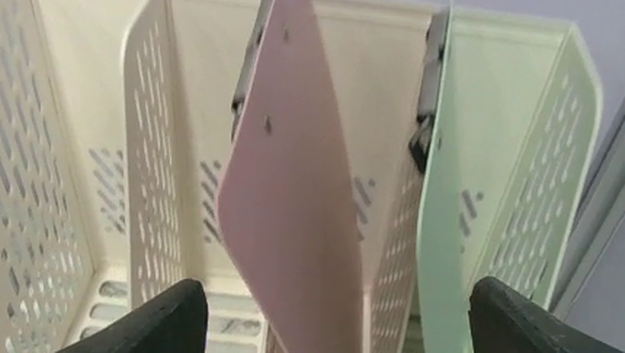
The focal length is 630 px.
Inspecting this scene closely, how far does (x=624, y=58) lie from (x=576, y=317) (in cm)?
23.0

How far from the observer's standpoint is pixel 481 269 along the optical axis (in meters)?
0.48

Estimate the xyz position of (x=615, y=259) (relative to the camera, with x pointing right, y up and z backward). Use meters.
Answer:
(0.239, -0.065, -0.480)

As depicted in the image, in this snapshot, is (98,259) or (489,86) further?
(98,259)

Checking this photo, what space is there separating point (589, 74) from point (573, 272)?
0.26m

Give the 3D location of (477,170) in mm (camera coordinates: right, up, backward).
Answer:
(117, 4, -440)

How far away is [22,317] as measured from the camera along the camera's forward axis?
40.5 centimetres

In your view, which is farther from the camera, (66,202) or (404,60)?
(66,202)

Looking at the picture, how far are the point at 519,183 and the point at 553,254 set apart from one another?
8.7 cm

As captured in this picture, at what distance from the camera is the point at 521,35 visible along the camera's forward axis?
1.225 ft

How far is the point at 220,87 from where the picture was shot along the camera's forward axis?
413mm

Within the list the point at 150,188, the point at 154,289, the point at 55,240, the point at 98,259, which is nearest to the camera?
the point at 150,188

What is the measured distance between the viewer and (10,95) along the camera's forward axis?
0.37 meters

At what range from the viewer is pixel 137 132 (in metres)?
0.34

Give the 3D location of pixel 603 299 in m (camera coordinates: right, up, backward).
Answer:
(0.234, -0.099, -0.488)

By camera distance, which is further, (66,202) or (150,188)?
(66,202)

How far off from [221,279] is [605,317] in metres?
0.31

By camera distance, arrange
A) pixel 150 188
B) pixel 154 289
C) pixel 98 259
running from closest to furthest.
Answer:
pixel 150 188
pixel 154 289
pixel 98 259

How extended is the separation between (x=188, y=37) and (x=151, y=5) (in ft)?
0.14

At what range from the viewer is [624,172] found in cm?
46.4

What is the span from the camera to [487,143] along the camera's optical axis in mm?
424

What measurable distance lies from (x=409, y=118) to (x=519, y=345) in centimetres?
32.2

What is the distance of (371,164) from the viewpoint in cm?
44.5
